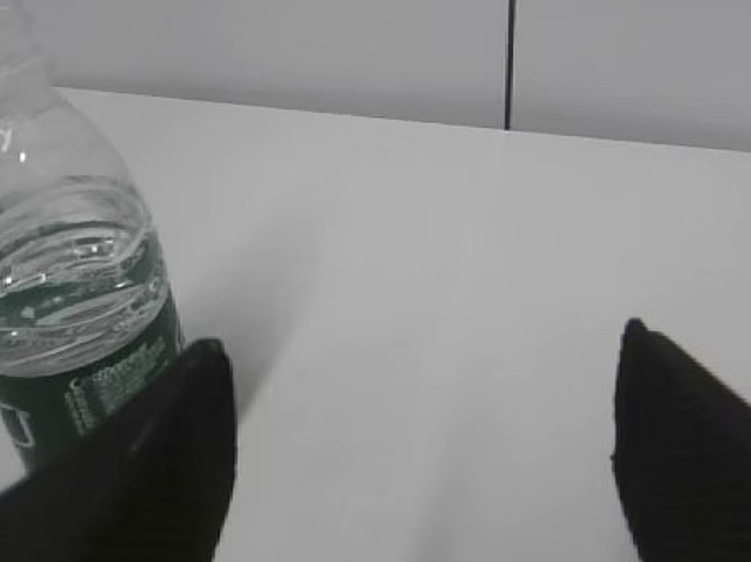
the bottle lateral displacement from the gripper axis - left: 10.0 centimeters
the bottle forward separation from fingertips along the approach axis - 9.7 centimeters
